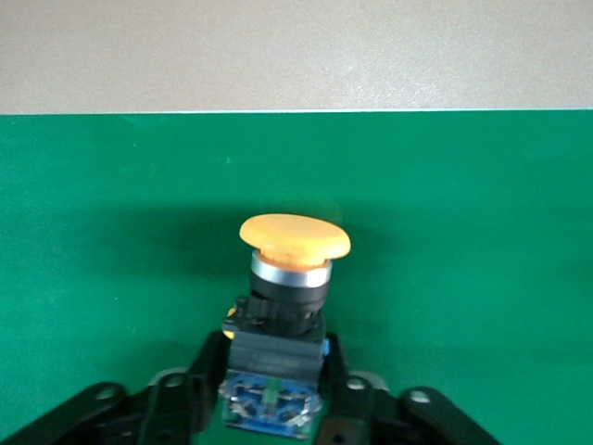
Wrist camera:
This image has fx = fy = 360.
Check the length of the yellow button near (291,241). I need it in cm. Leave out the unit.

3.8

